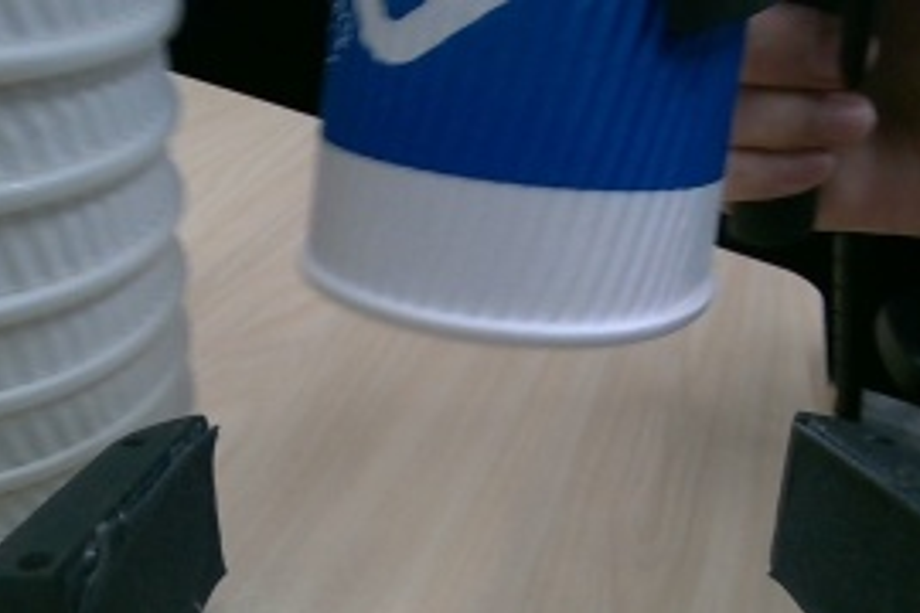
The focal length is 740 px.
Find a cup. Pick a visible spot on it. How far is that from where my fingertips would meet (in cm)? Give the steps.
Where the fingertips would meet: at (489, 458), depth ≈ 11.4 cm
Cup: at (529, 114), depth ≈ 10.2 cm
Forward = object depth - fingertip depth = 10.2 - 11.4 = -1.2 cm
Right of the fingertips ≈ 0.5 cm
Down from the fingertips ≈ -4.8 cm
Total distance = √(forward² + right² + down²) = √((-1.2)² + 0.5² + (-4.8)²) = 5.0 cm
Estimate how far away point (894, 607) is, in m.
0.075
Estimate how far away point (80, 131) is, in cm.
9.2
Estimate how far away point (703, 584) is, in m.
0.263
